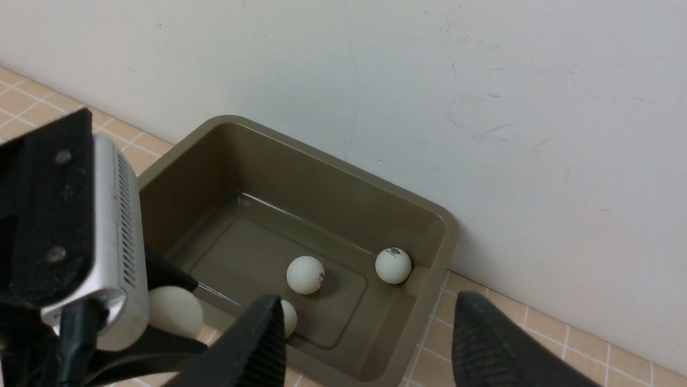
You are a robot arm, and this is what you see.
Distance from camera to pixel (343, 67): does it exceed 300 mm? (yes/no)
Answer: yes
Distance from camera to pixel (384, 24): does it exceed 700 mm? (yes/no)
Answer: no
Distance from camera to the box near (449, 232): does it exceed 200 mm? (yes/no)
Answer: yes
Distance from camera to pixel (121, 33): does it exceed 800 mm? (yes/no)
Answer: no
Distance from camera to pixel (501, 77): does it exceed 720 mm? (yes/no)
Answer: no
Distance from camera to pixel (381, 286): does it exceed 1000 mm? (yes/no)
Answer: no
